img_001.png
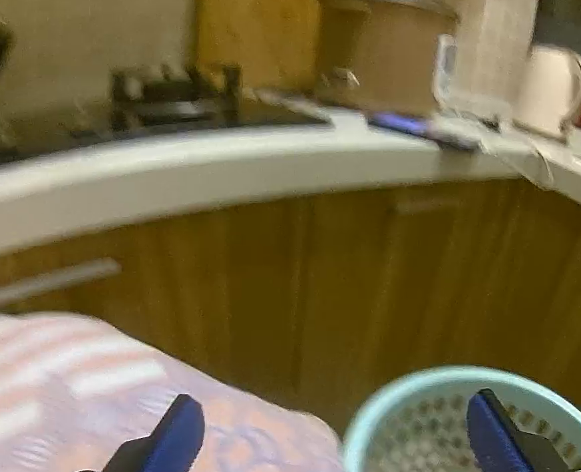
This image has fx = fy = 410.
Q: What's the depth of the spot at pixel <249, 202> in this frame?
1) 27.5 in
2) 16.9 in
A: 2
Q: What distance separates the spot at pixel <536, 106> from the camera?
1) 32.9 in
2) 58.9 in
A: 1
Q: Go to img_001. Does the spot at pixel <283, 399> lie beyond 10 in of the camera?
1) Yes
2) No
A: 1
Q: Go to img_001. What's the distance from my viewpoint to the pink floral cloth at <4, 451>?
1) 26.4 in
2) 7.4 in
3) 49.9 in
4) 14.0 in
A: 2
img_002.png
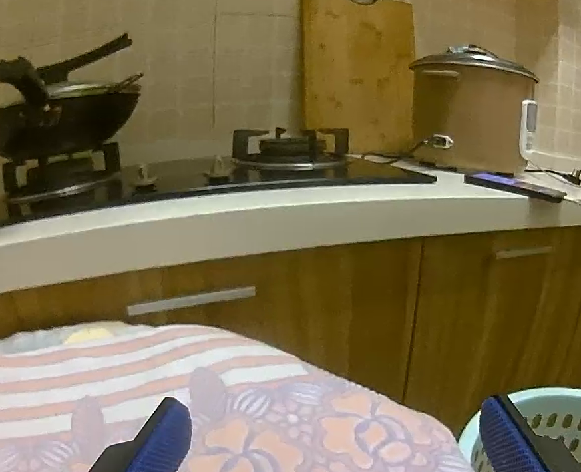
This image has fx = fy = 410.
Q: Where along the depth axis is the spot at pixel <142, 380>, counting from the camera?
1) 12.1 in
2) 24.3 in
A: 1
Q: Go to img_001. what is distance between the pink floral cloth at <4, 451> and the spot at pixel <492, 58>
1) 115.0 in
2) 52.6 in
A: 2
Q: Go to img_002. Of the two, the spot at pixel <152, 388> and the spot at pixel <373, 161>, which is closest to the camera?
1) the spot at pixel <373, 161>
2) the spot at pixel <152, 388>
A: 2
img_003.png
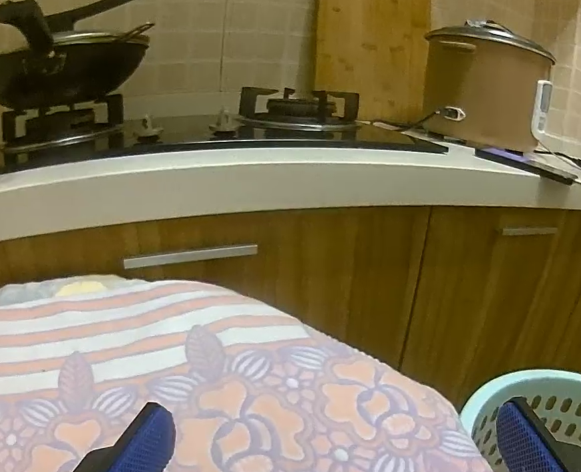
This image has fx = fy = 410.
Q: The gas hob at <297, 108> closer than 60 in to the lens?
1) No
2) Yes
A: 2
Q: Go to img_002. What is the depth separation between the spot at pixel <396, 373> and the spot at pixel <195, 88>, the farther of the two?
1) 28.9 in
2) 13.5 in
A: 2
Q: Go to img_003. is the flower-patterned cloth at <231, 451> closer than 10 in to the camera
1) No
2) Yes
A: 2
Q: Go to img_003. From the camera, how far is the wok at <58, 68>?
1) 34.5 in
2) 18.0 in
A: 2
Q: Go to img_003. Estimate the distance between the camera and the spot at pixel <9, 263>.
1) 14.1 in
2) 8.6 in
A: 1
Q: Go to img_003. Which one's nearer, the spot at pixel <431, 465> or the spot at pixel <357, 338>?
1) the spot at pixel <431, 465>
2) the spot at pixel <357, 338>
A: 1
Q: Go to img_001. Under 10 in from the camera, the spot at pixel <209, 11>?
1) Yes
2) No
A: 2
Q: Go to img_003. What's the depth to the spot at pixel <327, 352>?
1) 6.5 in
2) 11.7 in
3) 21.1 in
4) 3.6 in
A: 2
